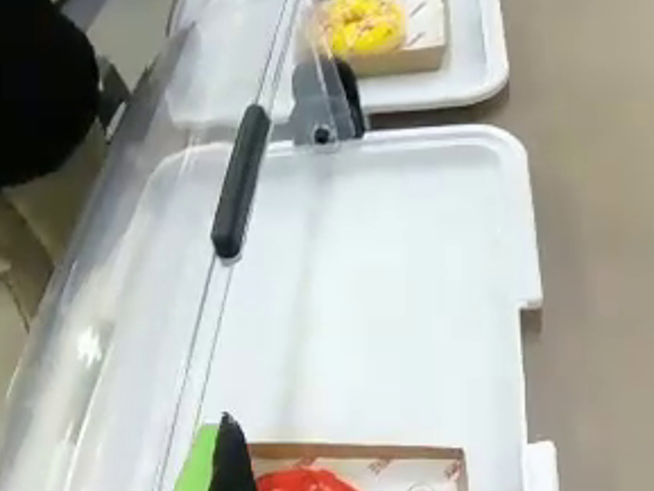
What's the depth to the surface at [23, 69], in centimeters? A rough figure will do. 83 centimeters.
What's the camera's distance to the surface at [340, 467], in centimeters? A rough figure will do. 46 centimeters.
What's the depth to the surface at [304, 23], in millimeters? 522 millimeters.
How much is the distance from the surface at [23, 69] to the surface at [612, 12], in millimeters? 614 millimeters.
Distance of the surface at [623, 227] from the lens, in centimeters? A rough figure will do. 56 centimeters.
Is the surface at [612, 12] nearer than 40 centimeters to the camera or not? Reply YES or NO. NO.
